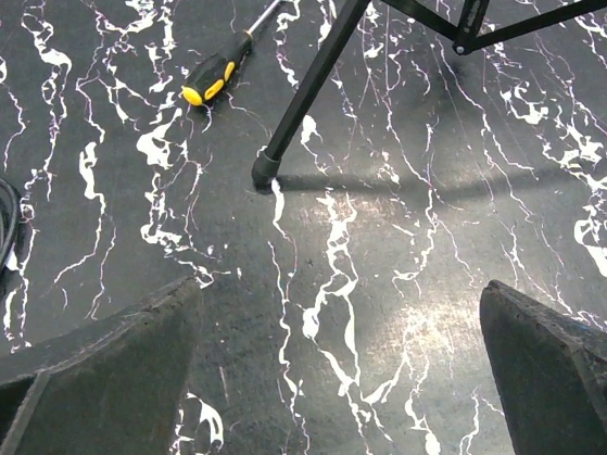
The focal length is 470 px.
is the point at [62, 305] closer than 0.23 meters to the camera
Answer:
No
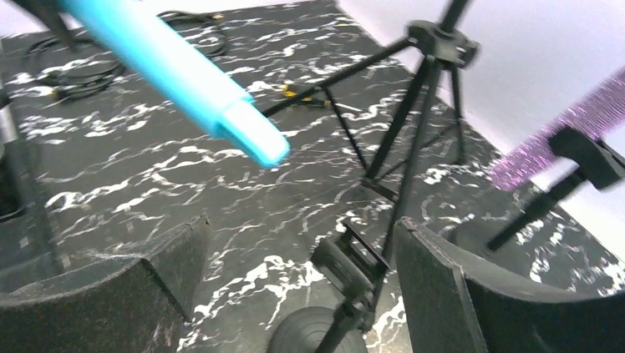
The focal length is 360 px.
is the point at [105, 25] closer than 0.3 meters to the camera
Answer:
Yes
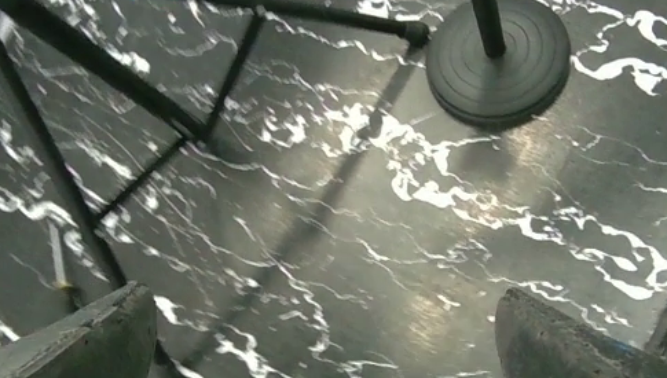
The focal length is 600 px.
is the point at [389, 99] closer than 0.3 meters to the camera
Answer:
No
